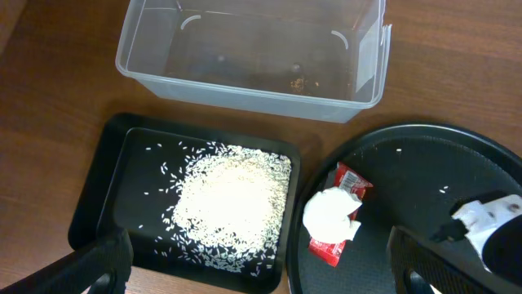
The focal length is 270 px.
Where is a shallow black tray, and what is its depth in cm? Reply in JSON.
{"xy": [115, 205], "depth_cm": 37.3}
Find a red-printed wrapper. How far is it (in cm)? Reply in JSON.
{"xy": [343, 179], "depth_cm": 35.0}
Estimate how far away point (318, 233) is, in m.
0.324
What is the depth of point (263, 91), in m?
0.299
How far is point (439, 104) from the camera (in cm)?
39.4
